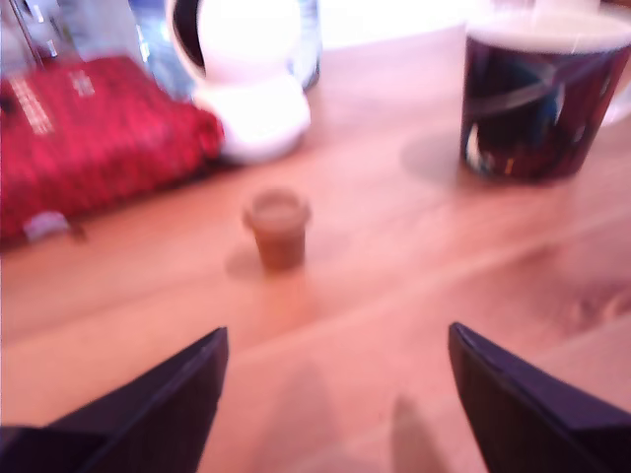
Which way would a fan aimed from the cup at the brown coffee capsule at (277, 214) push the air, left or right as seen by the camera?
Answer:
left
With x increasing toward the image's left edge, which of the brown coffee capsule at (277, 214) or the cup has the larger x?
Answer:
the brown coffee capsule
